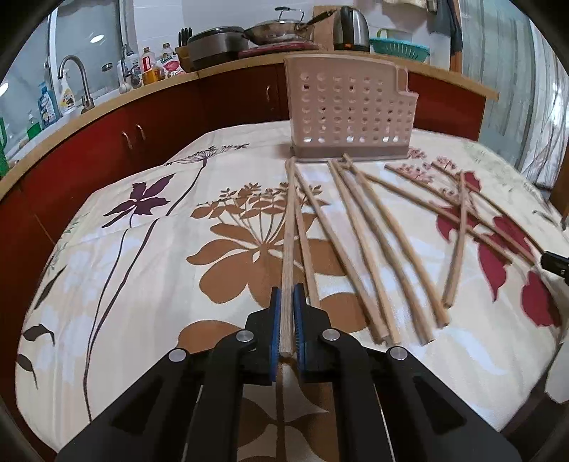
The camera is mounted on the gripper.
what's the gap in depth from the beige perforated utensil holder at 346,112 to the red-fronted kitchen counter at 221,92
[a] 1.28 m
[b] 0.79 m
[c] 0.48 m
c

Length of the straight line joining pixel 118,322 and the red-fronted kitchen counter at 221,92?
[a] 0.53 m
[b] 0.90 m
b

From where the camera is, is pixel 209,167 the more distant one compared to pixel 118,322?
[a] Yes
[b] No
a

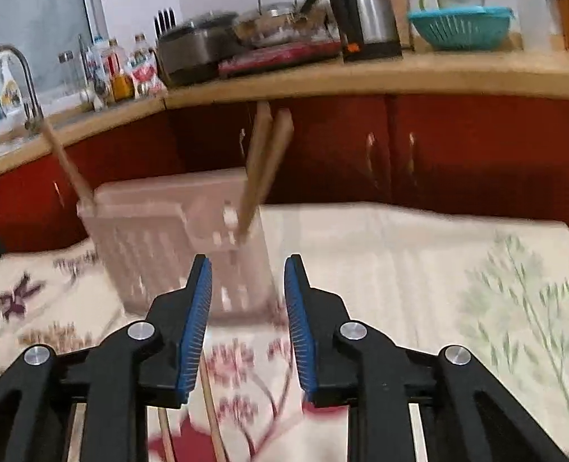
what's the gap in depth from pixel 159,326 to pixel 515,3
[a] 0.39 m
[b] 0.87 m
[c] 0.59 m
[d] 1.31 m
c

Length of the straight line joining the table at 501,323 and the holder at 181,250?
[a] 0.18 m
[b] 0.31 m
b

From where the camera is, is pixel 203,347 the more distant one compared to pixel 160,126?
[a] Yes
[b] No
b

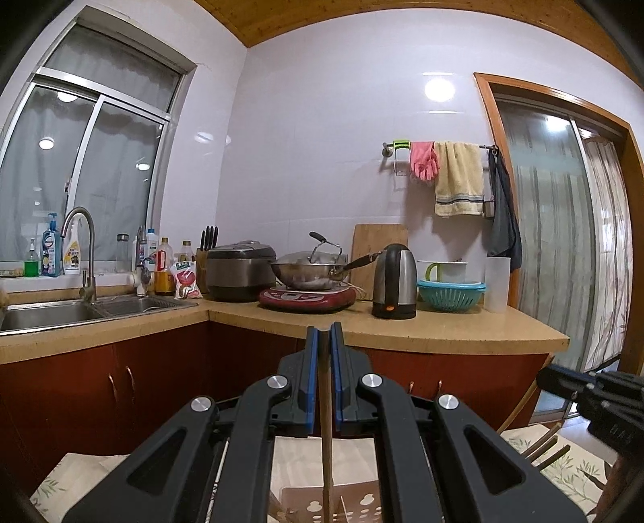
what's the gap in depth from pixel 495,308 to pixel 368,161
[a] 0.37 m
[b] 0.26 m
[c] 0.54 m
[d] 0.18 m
a

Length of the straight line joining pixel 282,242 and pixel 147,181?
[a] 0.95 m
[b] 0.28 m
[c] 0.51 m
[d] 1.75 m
a

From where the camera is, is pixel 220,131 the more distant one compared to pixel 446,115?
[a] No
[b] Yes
b

